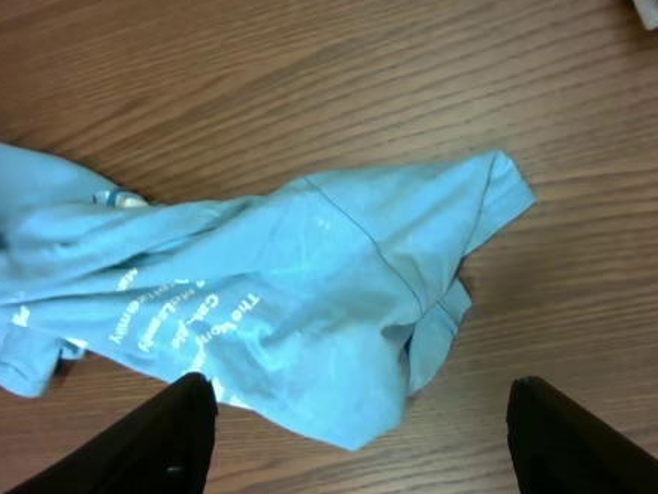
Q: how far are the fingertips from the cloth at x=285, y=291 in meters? 0.231 meters
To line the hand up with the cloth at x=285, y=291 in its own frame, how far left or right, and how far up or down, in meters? left 0.050 meters; down 0.103 meters
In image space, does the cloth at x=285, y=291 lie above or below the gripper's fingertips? above
